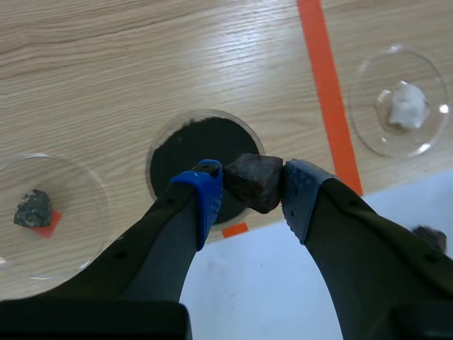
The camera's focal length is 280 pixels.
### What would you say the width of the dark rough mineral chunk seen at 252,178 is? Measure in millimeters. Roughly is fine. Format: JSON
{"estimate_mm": 30}

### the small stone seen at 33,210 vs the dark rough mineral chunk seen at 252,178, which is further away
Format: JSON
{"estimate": "small stone"}

